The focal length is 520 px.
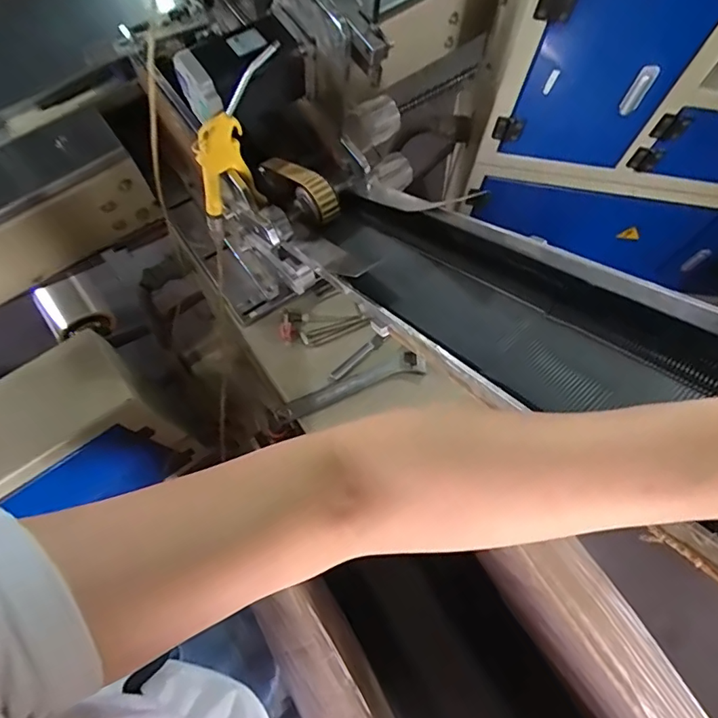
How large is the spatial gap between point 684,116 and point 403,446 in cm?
90.0

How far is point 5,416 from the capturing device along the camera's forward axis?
0.814 meters

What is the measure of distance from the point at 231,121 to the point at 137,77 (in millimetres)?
324

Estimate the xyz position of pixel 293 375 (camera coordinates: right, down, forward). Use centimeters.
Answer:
(-10.7, 2.8, 85.8)

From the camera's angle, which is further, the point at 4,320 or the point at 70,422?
the point at 4,320

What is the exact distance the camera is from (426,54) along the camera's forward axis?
3.623ft

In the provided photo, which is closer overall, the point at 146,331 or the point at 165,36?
the point at 165,36

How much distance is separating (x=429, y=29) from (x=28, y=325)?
42.55 inches

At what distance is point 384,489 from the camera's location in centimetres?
26.9

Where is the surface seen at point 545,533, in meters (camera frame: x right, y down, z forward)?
(0.096, 0.090, 0.270)

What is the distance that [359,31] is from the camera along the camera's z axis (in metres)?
0.581

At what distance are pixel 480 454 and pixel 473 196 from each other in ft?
3.111

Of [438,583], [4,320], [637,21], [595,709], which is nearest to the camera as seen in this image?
[595,709]

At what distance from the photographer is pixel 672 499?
9.77 inches

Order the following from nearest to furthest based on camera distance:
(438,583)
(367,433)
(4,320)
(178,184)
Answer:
(367,433) < (178,184) < (438,583) < (4,320)

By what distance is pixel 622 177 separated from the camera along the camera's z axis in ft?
3.304

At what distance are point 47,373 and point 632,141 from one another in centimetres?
106.4

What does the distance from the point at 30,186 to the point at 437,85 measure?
1121 millimetres

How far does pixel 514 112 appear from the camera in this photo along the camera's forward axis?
899 mm

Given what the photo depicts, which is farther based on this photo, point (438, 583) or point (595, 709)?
point (438, 583)

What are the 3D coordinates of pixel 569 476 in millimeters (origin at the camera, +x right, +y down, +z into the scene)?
(102, 57, 255)

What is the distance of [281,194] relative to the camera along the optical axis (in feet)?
2.652

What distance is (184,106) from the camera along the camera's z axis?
834mm
